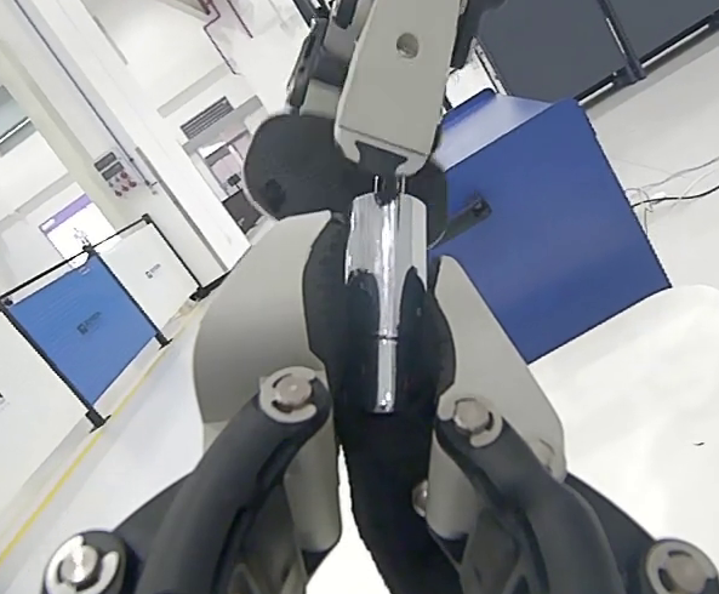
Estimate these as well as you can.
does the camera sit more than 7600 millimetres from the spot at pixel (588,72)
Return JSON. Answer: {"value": false}
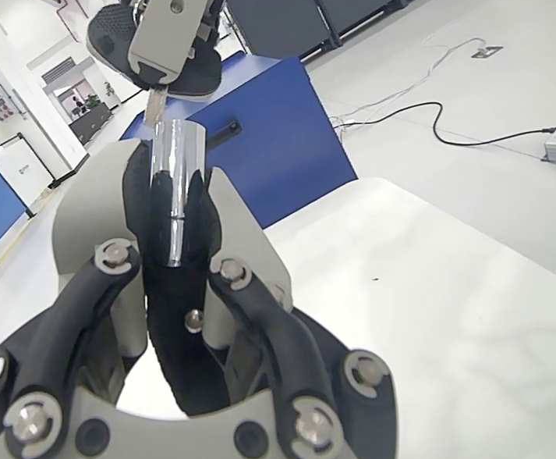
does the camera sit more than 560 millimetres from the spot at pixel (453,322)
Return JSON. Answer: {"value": false}
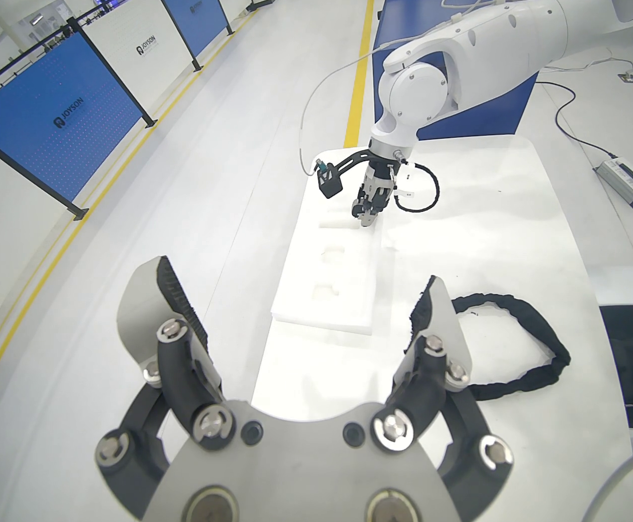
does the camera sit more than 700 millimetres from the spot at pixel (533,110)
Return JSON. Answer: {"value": true}
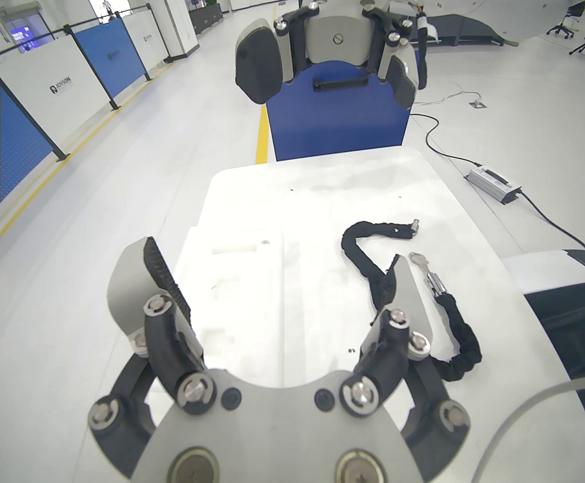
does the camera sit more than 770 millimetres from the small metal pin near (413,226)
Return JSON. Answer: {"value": false}
